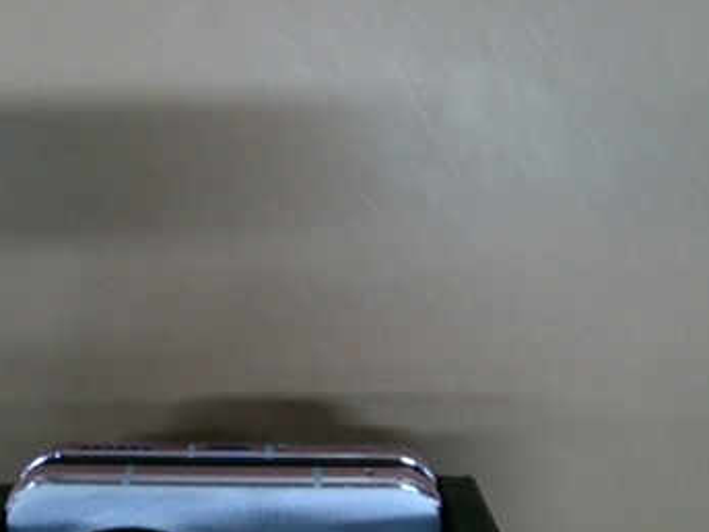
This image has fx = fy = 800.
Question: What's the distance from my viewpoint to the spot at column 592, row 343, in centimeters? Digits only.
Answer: 17.9

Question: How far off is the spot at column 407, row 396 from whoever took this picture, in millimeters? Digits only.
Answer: 176

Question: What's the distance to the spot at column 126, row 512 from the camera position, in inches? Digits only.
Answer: 5.1

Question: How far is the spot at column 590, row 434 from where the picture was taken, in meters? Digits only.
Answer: 0.182

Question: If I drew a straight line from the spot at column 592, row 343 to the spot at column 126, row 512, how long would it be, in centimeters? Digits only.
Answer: 10.4

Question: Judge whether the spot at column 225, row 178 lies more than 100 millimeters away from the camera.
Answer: yes

